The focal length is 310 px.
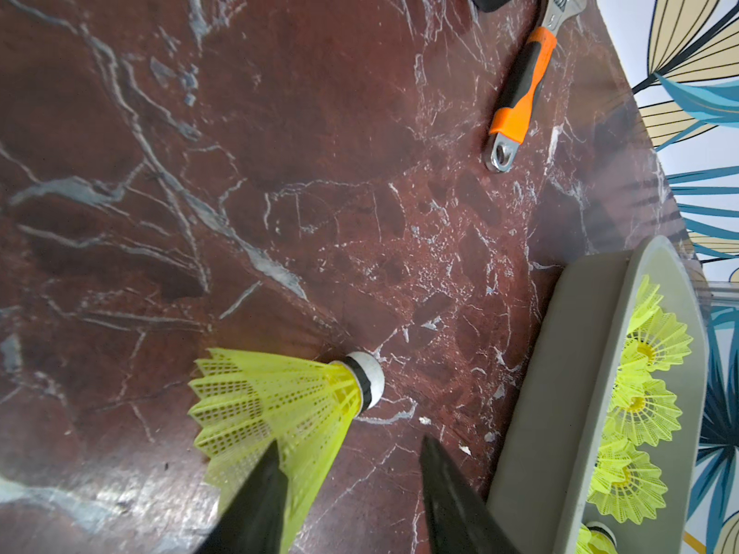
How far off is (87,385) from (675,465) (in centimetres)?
50.4

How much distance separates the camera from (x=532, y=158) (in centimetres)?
25.7

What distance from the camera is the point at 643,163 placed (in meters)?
0.404

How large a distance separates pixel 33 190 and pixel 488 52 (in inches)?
10.16

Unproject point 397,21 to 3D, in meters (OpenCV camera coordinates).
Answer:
(0.015, -0.134, 0.174)

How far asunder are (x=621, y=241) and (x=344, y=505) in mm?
397

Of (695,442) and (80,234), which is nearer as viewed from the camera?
(80,234)

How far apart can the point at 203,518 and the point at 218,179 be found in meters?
0.131

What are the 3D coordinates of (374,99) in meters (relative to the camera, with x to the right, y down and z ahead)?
(0.002, -0.089, 0.167)

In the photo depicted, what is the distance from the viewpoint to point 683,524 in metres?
0.320

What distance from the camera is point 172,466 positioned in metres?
0.117

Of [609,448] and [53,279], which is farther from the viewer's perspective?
[609,448]

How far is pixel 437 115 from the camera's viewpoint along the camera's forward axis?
0.195 meters

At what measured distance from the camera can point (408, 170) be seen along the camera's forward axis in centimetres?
18.3

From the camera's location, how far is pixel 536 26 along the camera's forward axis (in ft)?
0.797

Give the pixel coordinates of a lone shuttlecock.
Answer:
(275, 407)

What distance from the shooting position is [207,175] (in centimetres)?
12.1
